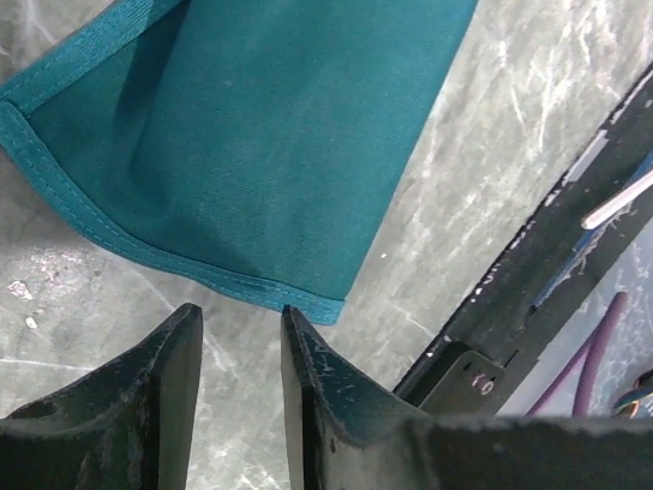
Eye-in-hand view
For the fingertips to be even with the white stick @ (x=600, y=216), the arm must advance 12cm.
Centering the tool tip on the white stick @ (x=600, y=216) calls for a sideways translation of 19cm to the right.
